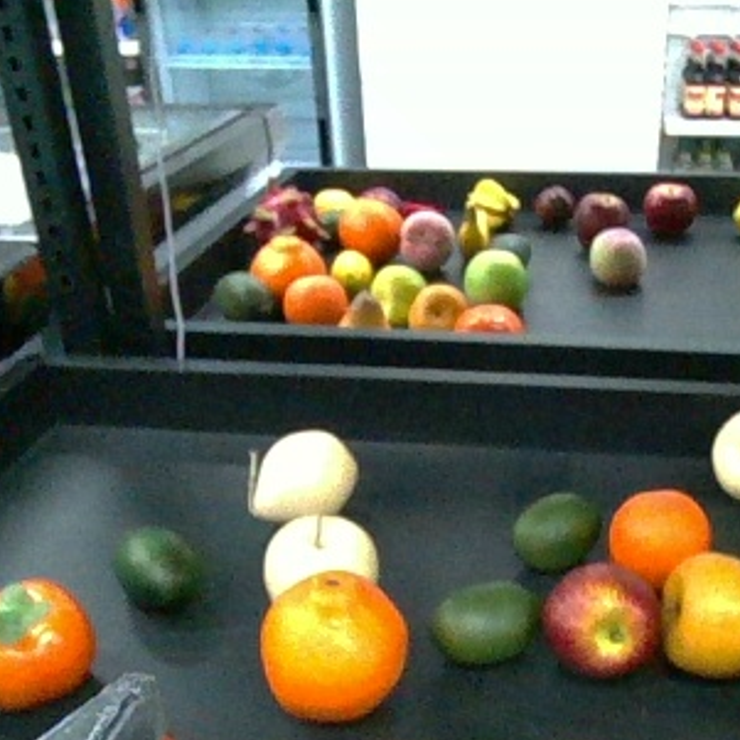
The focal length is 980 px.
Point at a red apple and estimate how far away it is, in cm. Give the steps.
Pixel: (601, 610)
Edge pixels: (542, 619), (660, 619)
Apparent size = 660 - 542 = 118 px
Actual size ≈ 8.1 cm
Depth = focal length · actual size / apparent size = 980 · 8.1 / 118 = 67.3 cm
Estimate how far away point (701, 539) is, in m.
0.75
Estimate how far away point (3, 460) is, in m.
0.94
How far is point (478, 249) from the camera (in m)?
1.61
